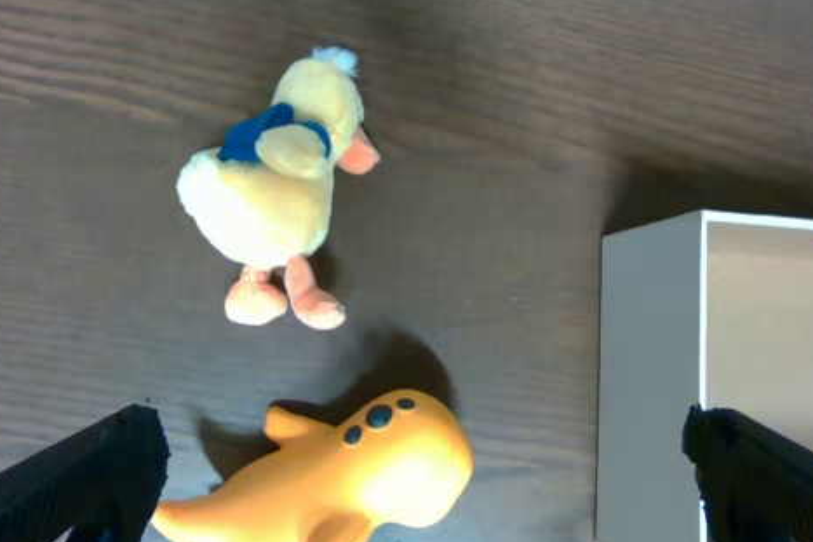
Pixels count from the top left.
I can touch the yellow toy located at (375, 471) with my fingertips by moving 0.9in left, 5.5in down and 4.6in forward.
The fingertips would draw even with the plush duck located at (255, 185) after a forward move of 7.1in.
With respect to the gripper tips, the lateral displacement of the plush duck located at (255, 185) is 3.1in left.
